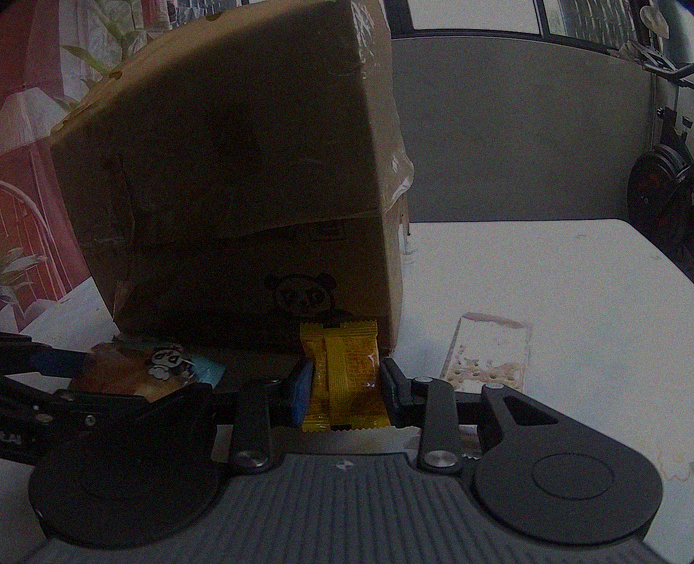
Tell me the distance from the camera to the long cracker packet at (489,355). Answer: 16.7 cm
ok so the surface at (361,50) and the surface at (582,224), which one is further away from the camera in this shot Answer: The surface at (582,224)
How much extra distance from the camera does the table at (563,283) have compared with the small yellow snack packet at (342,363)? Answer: 11.3 cm
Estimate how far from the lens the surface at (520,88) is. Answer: 109.1 cm
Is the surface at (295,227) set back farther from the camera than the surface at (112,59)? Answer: No
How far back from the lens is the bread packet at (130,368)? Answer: 15.0 cm
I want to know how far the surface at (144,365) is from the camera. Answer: 15.2 cm
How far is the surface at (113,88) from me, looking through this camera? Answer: 14.1 cm
